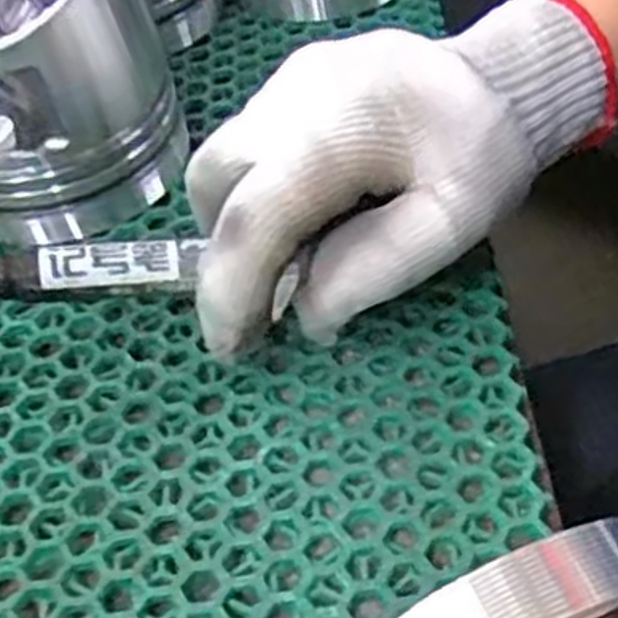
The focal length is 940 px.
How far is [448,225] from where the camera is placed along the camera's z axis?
0.267 meters

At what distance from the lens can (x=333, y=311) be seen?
0.267 metres

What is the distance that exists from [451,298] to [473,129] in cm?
5.7

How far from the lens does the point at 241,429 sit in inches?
10.88

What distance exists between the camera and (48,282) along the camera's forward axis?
0.269 m

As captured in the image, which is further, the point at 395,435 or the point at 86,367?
the point at 86,367

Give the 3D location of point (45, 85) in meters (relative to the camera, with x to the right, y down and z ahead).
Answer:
(-0.079, -0.067, 0.301)

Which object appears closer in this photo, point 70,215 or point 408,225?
point 408,225

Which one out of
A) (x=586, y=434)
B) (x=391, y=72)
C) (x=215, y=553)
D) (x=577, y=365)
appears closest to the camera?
(x=215, y=553)

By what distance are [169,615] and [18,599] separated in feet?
0.133

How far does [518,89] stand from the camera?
28.6cm

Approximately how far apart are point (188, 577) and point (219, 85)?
21.8 centimetres

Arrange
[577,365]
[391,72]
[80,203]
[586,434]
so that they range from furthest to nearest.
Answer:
[577,365], [586,434], [80,203], [391,72]

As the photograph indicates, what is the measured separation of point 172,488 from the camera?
26.6 cm

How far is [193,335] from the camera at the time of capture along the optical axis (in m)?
0.302

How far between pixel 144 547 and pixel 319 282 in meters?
0.085

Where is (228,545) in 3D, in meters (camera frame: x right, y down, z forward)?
(-0.021, 0.063, 0.250)

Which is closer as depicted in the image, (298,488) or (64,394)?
(298,488)

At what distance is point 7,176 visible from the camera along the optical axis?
319 millimetres

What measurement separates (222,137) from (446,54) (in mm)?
72

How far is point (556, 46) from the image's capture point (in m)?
0.296

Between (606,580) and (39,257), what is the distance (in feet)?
0.615

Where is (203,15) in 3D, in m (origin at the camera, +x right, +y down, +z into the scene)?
(-0.043, -0.124, 0.413)
